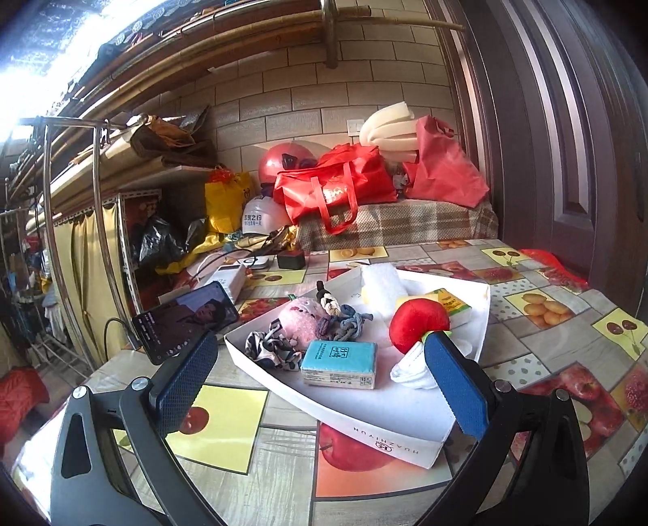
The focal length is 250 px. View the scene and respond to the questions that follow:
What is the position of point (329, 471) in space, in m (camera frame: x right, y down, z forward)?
(0.007, 0.155, 0.140)

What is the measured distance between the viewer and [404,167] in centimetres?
88.3

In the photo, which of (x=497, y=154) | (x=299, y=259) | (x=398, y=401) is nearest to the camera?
(x=398, y=401)

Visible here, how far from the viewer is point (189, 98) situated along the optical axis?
1.02 m

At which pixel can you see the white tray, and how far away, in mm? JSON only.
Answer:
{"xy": [409, 442], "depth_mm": 124}

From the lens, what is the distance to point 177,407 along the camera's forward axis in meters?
0.07

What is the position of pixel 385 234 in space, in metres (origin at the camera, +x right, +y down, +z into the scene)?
(0.219, -0.103, 0.818)

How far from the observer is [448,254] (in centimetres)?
58.8

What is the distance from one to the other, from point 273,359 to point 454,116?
4.279 ft

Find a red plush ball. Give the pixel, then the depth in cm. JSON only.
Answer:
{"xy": [417, 324], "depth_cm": 23.3}

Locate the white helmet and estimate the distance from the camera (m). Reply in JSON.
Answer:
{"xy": [258, 216], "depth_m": 0.937}

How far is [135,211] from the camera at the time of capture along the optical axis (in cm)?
88.7

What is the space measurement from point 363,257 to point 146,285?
37.94 inches

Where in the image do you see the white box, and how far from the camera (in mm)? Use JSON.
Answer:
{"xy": [389, 420], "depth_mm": 180}

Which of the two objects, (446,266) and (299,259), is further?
(299,259)

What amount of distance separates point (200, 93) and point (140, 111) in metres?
0.50

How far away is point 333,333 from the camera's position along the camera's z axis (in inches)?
11.12

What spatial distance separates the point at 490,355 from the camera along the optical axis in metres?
0.23

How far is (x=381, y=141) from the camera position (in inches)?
31.91

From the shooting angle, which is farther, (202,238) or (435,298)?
(202,238)

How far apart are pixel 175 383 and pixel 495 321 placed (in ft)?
1.26

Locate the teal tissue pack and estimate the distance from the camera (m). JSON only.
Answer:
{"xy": [339, 358], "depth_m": 0.233}
